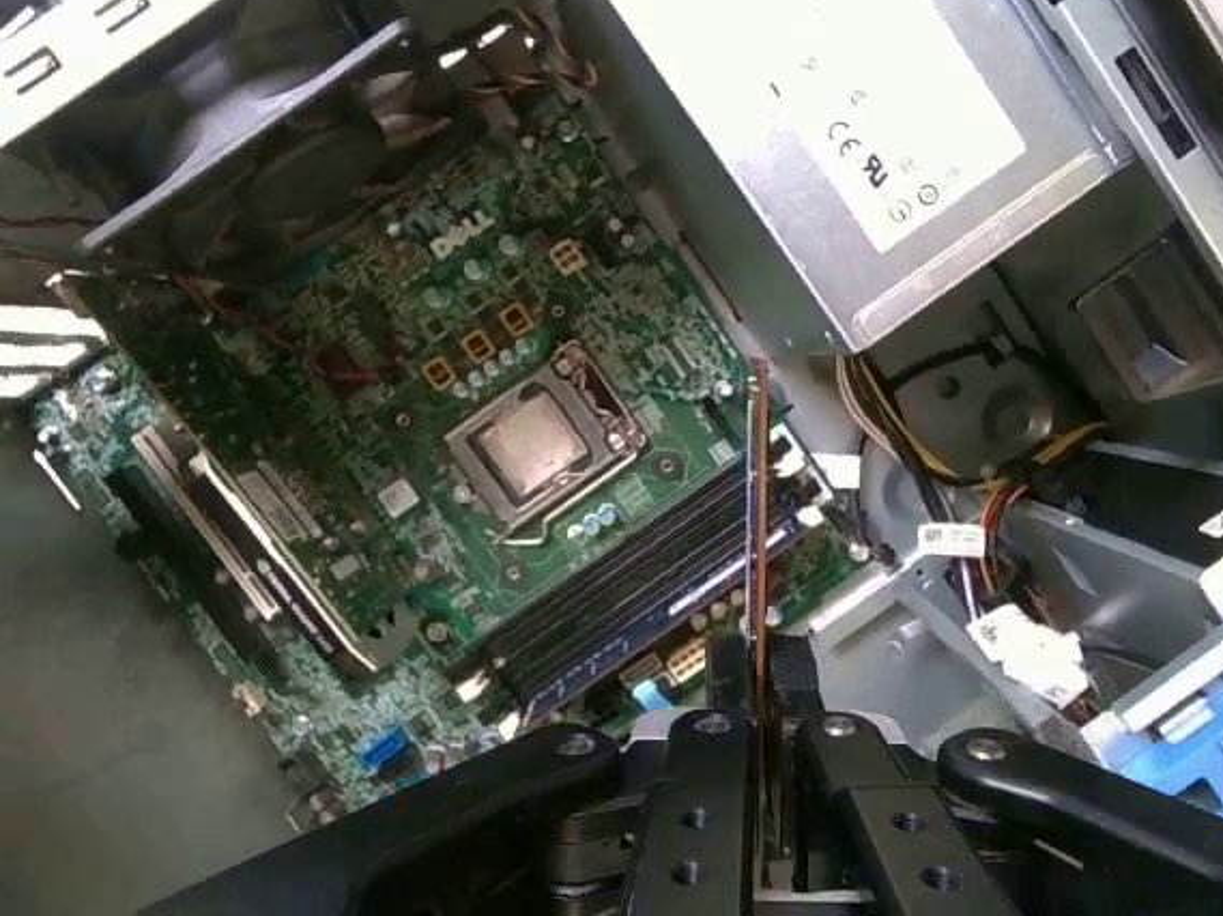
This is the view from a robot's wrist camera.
the CPU socket width (real) (cm): 6.7
the motherboard at column 422, row 476 / the CPU socket at column 555, row 433 distance (cm): 5.7
estimated depth of the motherboard at column 422, row 476 (cm): 33.9
